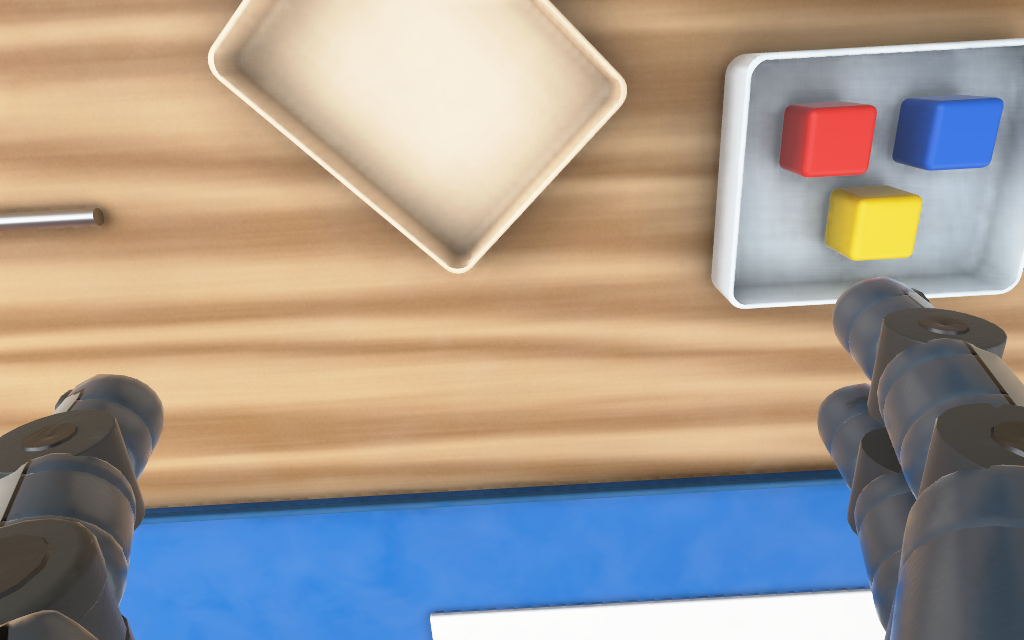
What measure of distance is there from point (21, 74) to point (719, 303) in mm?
401

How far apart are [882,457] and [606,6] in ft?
0.932

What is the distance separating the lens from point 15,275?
37.0 centimetres

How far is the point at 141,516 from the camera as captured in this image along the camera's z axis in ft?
0.360

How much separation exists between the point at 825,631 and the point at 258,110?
0.513m

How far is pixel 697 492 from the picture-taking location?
421 mm

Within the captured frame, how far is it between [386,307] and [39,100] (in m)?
0.209

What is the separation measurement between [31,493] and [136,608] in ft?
1.512

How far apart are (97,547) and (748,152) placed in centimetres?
34.8

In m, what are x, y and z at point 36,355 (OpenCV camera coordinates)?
(-0.290, 0.022, 0.390)

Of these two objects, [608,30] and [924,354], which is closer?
[924,354]

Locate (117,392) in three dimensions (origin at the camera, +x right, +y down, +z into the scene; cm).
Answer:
(-7.3, 1.3, 11.8)

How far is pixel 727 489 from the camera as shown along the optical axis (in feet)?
1.378

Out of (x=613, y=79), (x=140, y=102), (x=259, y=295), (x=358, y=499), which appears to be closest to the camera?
(x=613, y=79)

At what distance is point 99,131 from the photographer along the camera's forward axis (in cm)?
34.1

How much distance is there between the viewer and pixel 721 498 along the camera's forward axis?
1.415ft

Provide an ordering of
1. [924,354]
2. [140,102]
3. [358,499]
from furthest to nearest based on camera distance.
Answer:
[358,499] → [140,102] → [924,354]

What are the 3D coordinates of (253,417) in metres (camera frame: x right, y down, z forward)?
(-0.166, 0.063, 0.409)

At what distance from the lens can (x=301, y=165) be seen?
0.350 m

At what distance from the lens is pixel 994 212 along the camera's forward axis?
36.0 cm

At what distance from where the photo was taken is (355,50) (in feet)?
1.070

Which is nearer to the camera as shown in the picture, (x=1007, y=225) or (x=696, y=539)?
(x=1007, y=225)

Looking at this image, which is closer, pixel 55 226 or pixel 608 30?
pixel 608 30
